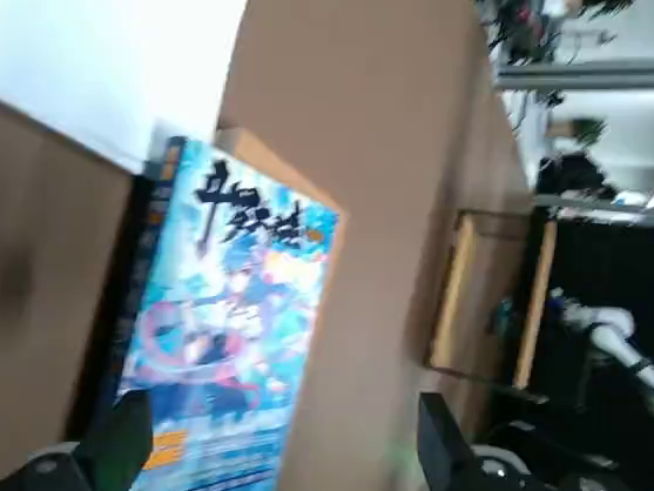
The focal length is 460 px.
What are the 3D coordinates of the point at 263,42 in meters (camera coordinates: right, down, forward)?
(-0.043, -0.136, 0.305)

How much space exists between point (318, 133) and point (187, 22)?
0.157 meters

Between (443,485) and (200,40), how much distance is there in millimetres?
248

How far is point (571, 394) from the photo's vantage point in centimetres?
79.8

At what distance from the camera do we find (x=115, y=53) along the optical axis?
211 mm

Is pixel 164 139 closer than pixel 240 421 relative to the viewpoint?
Yes

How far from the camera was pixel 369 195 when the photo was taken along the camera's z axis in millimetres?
494

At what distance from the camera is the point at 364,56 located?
43.2 cm

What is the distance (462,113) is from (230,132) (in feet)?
1.888

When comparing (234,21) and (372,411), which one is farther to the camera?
(372,411)

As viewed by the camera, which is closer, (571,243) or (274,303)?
(274,303)

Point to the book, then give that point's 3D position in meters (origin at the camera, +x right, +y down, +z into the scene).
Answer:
(227, 350), at (-0.059, 0.062, 0.265)

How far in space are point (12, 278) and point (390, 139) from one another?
0.411m

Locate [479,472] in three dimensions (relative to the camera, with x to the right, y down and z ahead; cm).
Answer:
(3.2, 4.8, 9.5)

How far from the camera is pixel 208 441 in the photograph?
0.263 m

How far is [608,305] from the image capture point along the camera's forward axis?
1.762 m

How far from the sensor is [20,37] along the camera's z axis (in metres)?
0.176

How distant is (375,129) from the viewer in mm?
479
